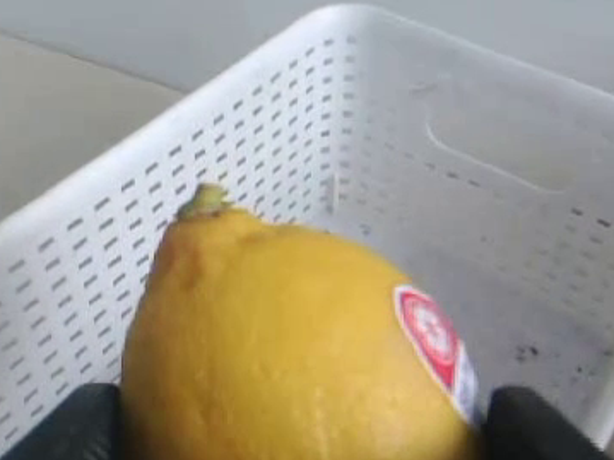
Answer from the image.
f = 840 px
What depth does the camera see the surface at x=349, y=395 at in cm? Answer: About 10 centimetres
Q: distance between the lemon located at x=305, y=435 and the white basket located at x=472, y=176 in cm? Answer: About 22 centimetres
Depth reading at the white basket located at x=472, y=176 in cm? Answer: About 30 centimetres
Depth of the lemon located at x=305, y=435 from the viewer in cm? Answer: About 9 centimetres
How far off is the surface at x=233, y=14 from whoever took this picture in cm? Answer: About 36 centimetres
